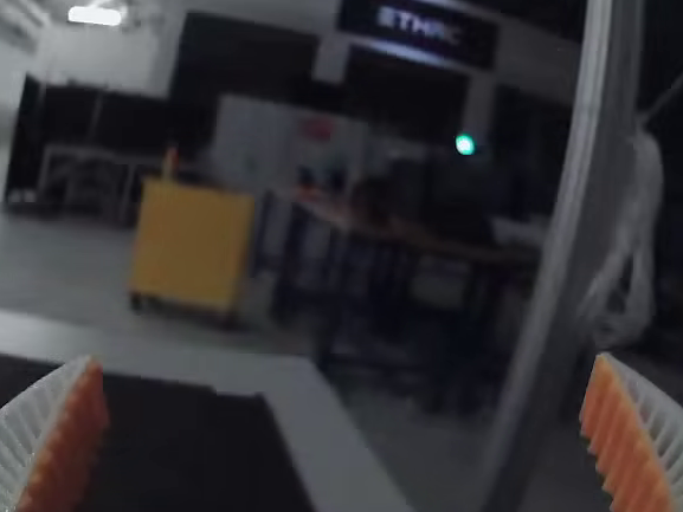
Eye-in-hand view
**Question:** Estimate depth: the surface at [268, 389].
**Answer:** approx. 103.6 centimeters

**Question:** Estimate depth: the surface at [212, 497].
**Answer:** approx. 62.0 centimeters

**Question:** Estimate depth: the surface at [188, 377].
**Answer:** approx. 100.6 centimeters

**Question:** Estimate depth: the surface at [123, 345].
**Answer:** approx. 109.2 centimeters

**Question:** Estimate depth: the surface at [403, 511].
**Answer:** approx. 68.8 centimeters

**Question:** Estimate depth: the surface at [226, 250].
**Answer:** approx. 380.3 centimeters

